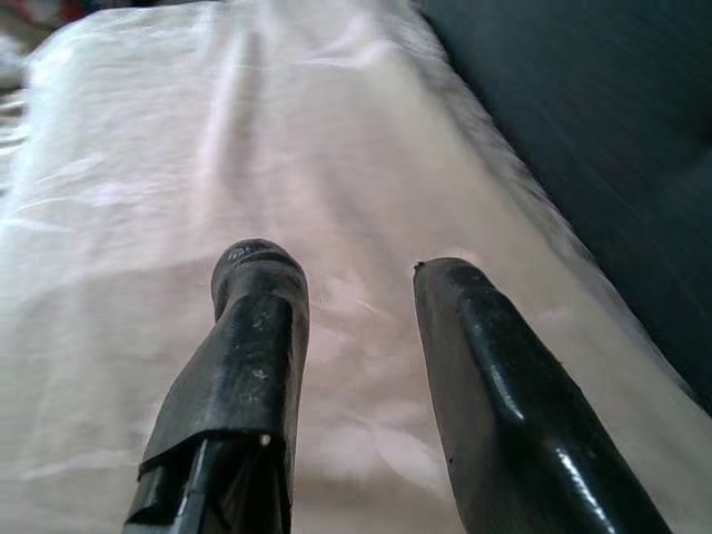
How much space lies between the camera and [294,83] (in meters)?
0.329

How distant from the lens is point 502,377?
60 mm

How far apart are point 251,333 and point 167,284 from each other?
0.175 m

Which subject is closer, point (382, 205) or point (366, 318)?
point (366, 318)

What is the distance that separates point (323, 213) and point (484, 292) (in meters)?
0.178

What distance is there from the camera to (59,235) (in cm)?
24.2

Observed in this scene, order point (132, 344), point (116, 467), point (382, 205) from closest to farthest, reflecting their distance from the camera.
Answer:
point (116, 467)
point (132, 344)
point (382, 205)

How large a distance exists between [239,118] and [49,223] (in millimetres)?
132

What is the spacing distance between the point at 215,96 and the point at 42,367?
0.216m

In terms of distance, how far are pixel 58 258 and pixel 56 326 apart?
0.144 feet

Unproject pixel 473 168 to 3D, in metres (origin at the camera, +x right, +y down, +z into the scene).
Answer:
(0.078, -0.062, 0.291)

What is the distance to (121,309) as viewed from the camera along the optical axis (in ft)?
0.692

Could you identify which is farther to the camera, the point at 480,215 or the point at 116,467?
the point at 480,215

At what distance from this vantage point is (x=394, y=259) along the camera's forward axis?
0.234 metres

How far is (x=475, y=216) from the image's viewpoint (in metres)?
0.265

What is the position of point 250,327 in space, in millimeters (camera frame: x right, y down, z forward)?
(-15, 9, 63)

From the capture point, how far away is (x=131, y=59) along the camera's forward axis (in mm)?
374

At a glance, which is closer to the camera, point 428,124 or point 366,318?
point 366,318

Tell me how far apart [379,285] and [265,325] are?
0.159 meters

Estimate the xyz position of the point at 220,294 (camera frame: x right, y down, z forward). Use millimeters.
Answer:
(-26, 6, 87)

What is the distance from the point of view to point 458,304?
0.074 metres

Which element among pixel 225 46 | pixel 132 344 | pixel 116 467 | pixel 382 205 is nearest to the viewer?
pixel 116 467

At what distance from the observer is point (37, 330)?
205mm
